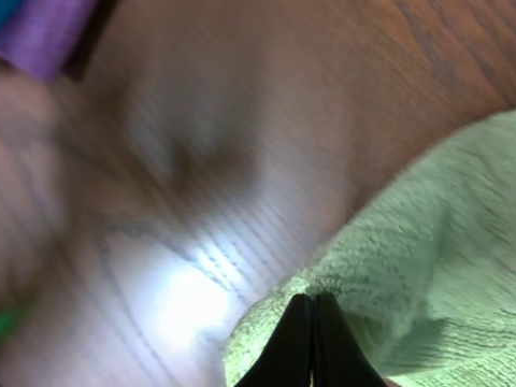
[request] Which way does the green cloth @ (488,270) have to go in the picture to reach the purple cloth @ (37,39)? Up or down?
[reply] up
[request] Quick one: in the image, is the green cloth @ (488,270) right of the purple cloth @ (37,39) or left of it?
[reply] right
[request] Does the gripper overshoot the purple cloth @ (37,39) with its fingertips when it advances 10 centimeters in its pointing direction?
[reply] no
